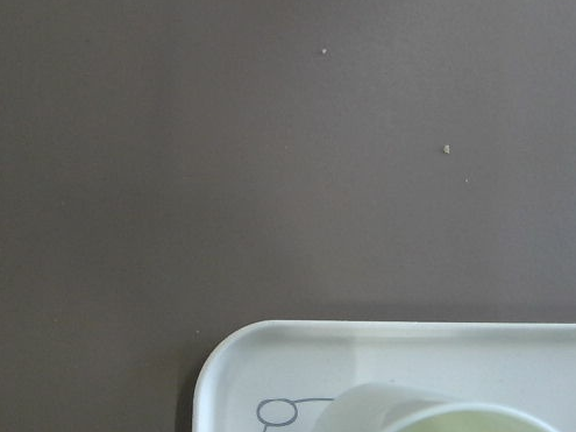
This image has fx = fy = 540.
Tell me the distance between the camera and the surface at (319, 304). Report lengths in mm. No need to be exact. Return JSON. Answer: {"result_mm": 254}
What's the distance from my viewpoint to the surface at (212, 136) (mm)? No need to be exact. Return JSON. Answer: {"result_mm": 252}
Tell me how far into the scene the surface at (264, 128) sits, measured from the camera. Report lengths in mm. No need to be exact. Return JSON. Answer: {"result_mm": 259}
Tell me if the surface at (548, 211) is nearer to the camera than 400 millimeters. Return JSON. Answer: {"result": true}
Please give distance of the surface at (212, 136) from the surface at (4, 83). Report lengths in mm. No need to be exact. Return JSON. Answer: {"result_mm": 92}
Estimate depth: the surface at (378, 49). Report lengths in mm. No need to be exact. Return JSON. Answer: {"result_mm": 279}
